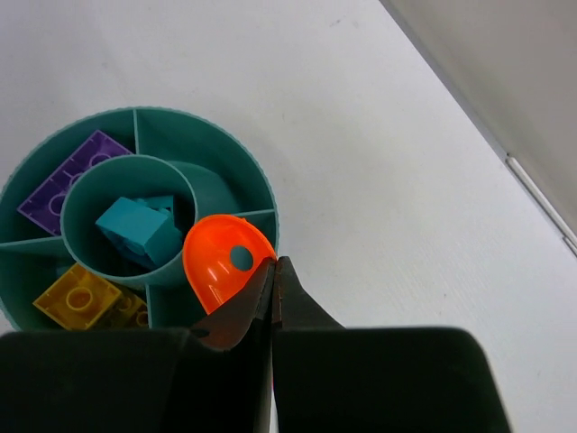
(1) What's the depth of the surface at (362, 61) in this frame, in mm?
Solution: 370 mm.
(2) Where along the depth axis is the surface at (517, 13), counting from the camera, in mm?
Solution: 318 mm.
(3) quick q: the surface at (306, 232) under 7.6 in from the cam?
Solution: No.
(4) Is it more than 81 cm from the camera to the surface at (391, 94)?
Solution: No.
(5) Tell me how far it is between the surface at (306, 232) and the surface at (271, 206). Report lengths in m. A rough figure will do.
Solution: 0.10 m.
